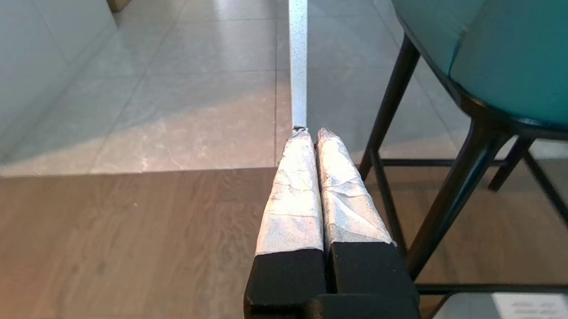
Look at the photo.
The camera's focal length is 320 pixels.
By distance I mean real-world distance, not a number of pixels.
point (431, 11) / point (321, 86) distance ... 38 inches.
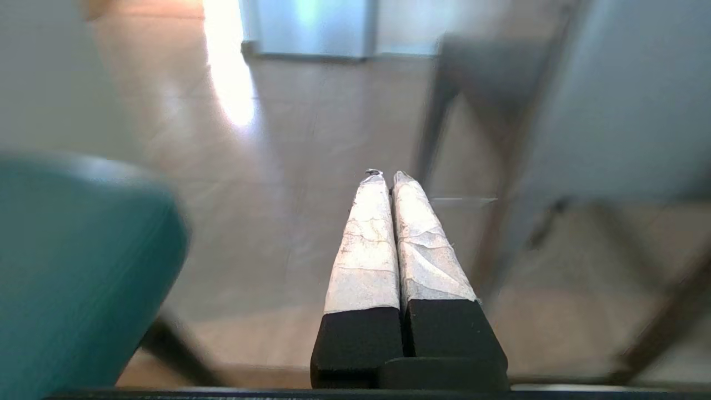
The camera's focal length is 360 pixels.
point (592, 158) / point (225, 40) distance ... 88 inches.
